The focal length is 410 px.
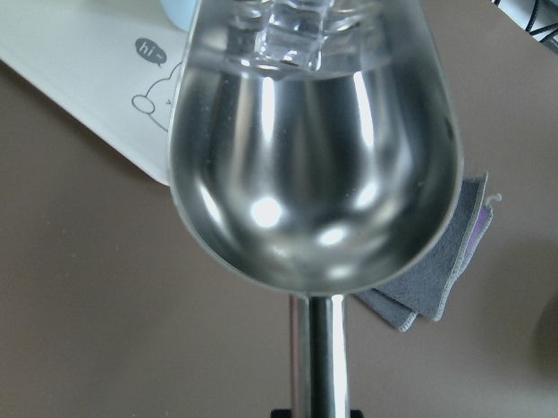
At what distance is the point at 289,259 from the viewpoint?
0.425 feet

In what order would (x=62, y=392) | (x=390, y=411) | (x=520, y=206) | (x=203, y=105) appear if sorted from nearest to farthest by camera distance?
1. (x=203, y=105)
2. (x=62, y=392)
3. (x=390, y=411)
4. (x=520, y=206)

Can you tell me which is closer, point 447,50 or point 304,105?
point 304,105

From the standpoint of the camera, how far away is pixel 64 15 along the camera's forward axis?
0.326 m

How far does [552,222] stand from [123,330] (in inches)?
14.75

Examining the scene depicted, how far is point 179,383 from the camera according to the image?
30.6cm

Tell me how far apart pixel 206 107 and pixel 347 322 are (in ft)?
0.792

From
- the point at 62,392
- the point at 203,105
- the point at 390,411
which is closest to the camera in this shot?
the point at 203,105

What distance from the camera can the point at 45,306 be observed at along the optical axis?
0.983 ft

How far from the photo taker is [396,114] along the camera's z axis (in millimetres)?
162

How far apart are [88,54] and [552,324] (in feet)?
1.473

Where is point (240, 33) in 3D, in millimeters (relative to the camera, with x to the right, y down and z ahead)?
(-15, -67, 157)

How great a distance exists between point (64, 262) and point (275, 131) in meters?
0.232

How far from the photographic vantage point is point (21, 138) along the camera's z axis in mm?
312

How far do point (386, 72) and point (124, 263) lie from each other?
0.771ft

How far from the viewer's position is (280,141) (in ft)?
0.480

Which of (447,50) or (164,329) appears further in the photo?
(447,50)

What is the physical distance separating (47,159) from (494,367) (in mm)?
396

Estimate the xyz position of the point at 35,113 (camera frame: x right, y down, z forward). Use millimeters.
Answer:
(-186, -73, 315)

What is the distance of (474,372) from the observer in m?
0.343

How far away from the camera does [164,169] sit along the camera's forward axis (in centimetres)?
32.0

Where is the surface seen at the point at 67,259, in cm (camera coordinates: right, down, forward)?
(-15.6, 3.7, 30.6)
